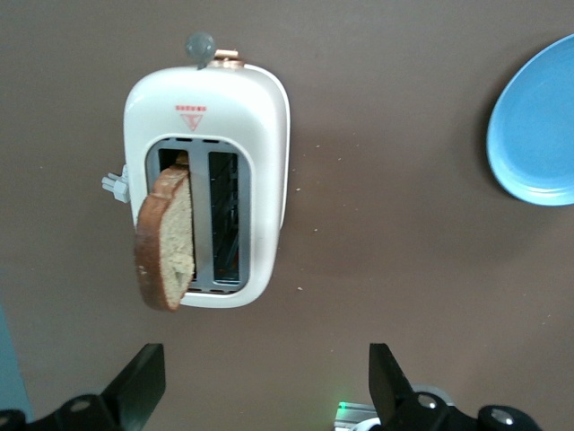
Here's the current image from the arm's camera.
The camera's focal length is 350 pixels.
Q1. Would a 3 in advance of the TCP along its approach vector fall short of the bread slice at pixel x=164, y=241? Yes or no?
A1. yes

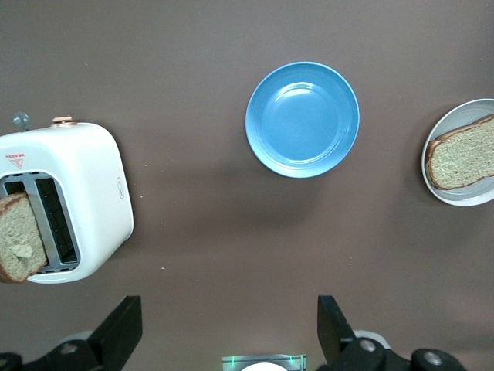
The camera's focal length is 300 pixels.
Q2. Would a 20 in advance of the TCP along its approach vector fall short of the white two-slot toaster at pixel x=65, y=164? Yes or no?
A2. no

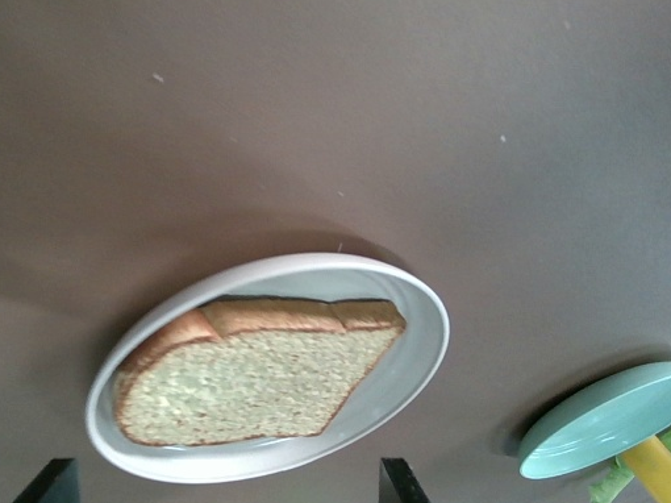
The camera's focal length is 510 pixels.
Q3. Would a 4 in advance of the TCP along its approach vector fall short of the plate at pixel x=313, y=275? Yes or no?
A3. no

